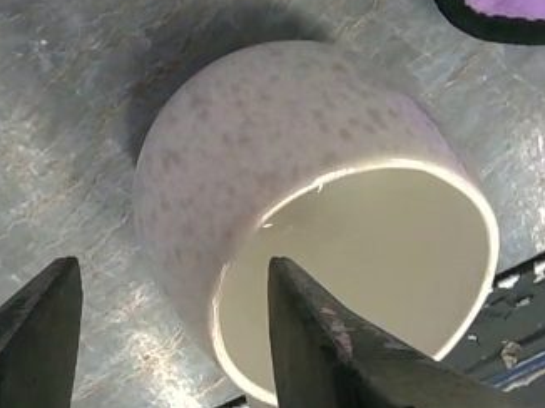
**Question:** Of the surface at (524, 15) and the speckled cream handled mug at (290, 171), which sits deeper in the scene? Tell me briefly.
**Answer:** That would be the surface at (524, 15).

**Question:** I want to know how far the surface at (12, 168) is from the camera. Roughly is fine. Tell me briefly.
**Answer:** I'd estimate 8 inches.

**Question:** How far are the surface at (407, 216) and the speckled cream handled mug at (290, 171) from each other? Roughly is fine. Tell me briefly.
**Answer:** Just about 2 inches.

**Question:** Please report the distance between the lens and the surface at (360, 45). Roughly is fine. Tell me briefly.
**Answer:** It's roughly 9 inches from the lens.

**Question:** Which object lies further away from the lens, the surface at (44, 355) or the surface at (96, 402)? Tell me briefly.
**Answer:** The surface at (96, 402) is farther.

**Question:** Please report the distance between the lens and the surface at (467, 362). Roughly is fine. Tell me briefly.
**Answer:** 13 inches or so.

